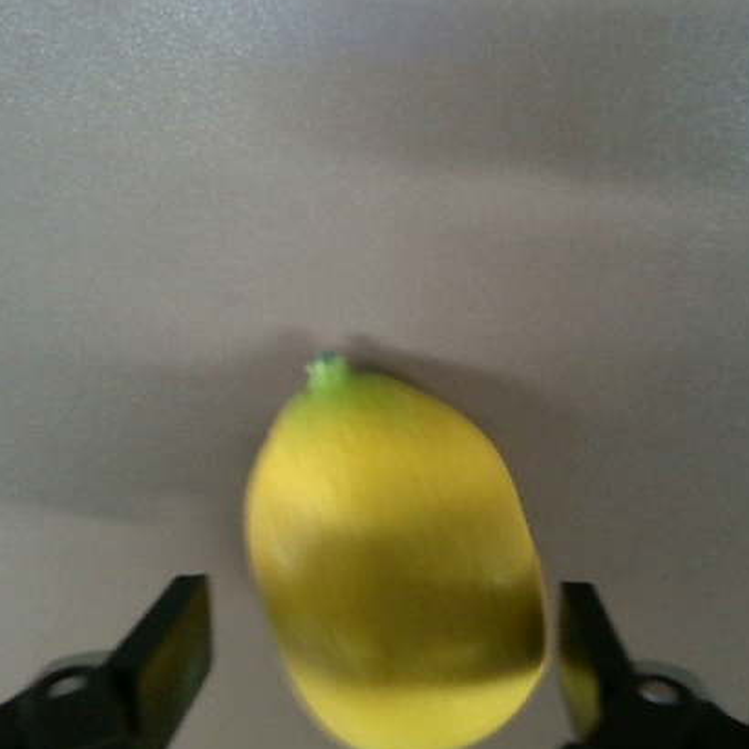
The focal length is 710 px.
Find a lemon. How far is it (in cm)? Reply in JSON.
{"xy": [393, 559], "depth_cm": 14.1}
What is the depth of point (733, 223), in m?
0.165
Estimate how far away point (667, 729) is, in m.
0.101
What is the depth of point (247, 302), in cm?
17.3
